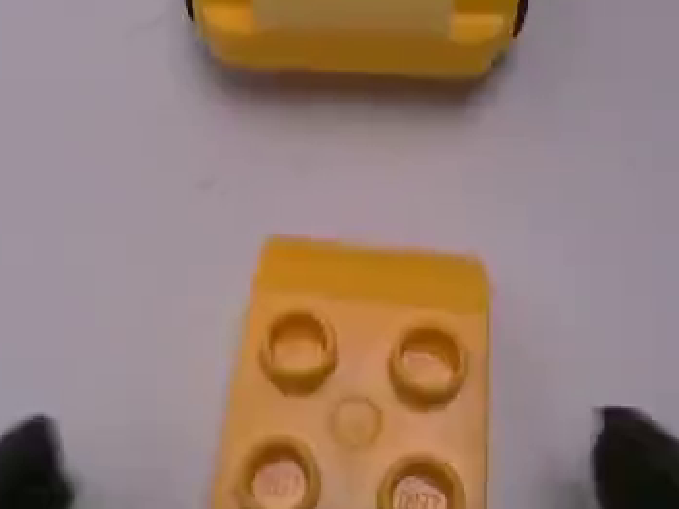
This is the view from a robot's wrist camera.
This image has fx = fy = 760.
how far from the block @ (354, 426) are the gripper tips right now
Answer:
1.0cm
